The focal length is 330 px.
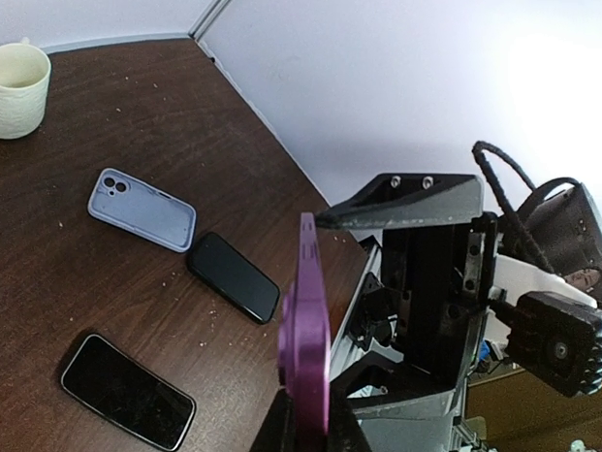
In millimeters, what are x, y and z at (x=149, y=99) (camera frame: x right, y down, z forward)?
(-267, -224, 507)

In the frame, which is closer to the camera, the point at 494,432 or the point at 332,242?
the point at 332,242

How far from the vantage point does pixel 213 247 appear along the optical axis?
0.457 meters

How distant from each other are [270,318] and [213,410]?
0.167 metres

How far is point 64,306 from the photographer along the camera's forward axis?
282 mm

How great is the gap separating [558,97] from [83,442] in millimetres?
935

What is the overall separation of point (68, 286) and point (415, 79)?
69.8 centimetres

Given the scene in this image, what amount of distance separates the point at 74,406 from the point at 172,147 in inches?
15.84

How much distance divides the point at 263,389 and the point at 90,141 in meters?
0.427

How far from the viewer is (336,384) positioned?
16.5cm

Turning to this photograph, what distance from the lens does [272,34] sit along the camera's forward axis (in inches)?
26.70

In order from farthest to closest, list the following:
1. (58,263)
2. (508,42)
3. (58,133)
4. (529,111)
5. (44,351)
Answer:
(529,111)
(508,42)
(58,133)
(58,263)
(44,351)

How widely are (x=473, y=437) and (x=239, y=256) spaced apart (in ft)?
2.874

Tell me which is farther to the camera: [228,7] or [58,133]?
[228,7]

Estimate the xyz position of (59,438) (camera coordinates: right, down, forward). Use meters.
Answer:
(-0.238, 0.205, 0.211)

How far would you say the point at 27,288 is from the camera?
0.258 metres

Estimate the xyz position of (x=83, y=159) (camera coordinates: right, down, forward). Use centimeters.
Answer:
(-29.5, -9.2, 37.2)

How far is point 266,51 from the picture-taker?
0.705 m

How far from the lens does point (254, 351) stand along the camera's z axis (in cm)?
43.4

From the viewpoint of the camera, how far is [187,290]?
40.8 centimetres

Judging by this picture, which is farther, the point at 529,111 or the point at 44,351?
the point at 529,111

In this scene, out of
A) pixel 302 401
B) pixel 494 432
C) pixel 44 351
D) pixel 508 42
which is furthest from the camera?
pixel 494 432

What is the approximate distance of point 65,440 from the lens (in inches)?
8.44
